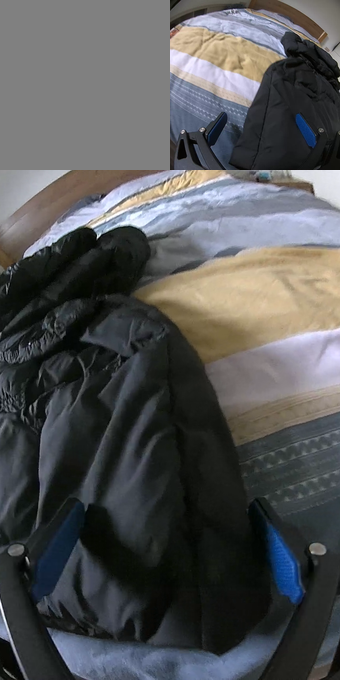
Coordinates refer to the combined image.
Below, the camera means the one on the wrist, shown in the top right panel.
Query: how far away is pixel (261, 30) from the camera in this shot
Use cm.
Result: approximately 42.1 cm
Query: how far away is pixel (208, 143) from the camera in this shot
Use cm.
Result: approximately 5.1 cm
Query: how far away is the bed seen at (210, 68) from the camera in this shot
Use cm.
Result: approximately 16.5 cm
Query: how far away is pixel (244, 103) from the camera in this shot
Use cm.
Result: approximately 14.6 cm
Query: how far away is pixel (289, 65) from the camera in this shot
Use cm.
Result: approximately 18.8 cm
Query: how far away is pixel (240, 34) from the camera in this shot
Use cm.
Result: approximately 29.9 cm
